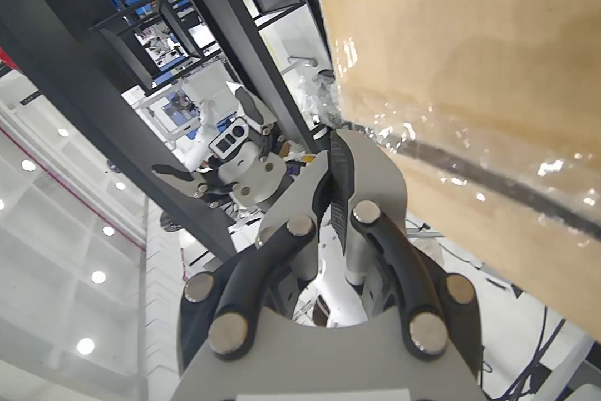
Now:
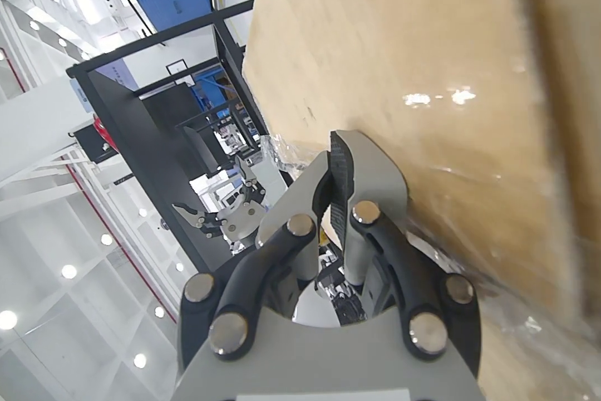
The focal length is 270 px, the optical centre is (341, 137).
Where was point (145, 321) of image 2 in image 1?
[95, 241]
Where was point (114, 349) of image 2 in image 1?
[68, 270]
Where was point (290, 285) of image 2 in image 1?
on the gripper
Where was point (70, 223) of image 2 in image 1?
out of view
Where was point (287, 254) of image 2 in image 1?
on the gripper
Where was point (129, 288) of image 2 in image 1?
[69, 211]
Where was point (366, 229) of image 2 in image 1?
on the gripper
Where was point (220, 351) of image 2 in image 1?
on the gripper
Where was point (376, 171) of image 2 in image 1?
moved
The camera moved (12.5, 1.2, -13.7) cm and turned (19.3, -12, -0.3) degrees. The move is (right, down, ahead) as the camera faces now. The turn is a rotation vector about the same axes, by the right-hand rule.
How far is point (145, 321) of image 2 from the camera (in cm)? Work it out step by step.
Match in image 1: (95, 241)
Lens distortion: too large to triangulate
Depth ≈ 383.3 cm
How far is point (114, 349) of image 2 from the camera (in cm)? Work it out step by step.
Match in image 1: (68, 270)
Lens distortion: too large to triangulate
Depth ≈ 314.8 cm
